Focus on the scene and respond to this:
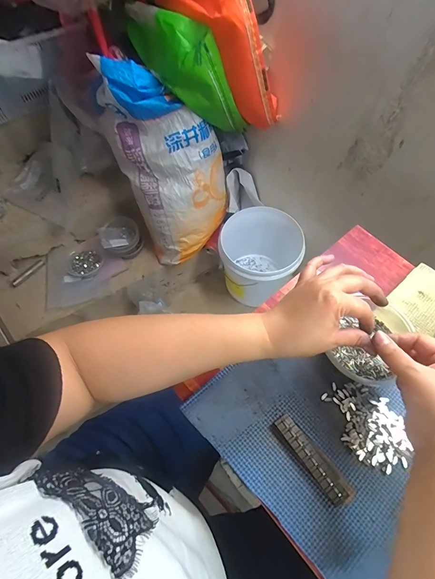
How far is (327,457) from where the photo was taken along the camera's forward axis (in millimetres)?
346

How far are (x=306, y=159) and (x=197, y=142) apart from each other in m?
0.30

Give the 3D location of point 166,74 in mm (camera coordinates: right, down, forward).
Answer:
(-120, -511, 725)

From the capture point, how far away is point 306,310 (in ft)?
0.99

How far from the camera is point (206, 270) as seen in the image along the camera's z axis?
1.25m

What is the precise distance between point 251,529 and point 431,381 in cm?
40.3

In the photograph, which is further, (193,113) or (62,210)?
(62,210)

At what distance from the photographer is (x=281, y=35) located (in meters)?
0.76

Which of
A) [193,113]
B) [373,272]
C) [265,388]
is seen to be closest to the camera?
[265,388]

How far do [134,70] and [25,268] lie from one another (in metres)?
0.79

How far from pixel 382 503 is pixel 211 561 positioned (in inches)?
8.22

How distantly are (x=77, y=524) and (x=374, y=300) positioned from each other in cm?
32.9

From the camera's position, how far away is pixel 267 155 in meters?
1.00

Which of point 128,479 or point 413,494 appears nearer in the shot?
point 413,494

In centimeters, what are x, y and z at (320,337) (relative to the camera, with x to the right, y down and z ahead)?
(10.2, 4.7, 30.1)

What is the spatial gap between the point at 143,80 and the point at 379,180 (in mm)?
573

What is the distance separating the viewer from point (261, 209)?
102.5 cm

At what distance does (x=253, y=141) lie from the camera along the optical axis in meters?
1.04

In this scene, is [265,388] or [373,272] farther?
[373,272]

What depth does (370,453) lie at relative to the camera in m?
0.34

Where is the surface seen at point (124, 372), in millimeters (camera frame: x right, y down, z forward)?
(-93, 84, 306)

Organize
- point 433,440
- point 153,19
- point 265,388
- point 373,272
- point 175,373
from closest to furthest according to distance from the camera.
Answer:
point 433,440
point 175,373
point 265,388
point 373,272
point 153,19

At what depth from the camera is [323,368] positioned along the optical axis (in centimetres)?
39.0
